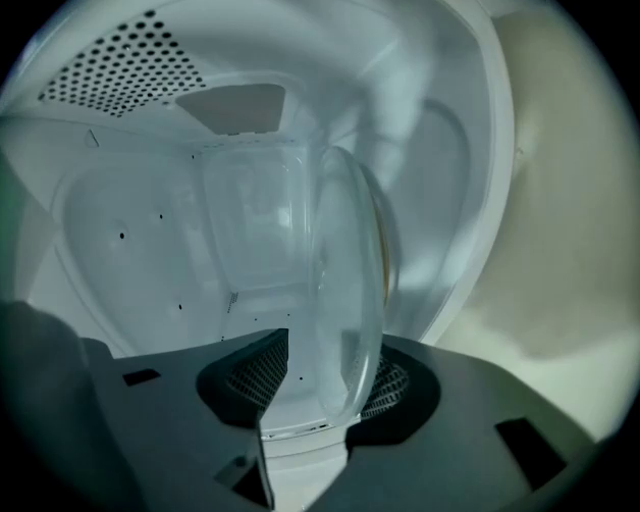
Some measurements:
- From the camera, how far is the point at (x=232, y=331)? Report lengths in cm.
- 23.8 cm
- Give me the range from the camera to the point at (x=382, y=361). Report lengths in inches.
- 2.5 in
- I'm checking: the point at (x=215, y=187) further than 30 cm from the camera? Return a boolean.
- False
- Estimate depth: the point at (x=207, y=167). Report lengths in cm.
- 18.6 cm
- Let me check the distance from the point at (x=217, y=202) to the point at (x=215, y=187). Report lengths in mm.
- 25 mm
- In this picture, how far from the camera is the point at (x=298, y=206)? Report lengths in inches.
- 10.1 in
